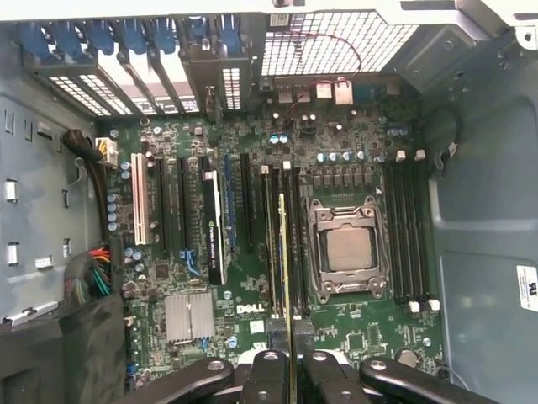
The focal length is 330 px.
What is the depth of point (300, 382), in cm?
12.1
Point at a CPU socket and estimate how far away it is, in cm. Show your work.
Pixel: (348, 258)
Edges: (343, 207), (351, 291)
Span in the image = sqrt((351 - 343)^2 + (291 - 207)^2) = 84 px
True span: about 8.2 cm
Distance = focal length * true span / span in the image = 330 * 8.2 / 84 = 32.2 cm
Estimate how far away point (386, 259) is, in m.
0.330
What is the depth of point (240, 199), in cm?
32.9
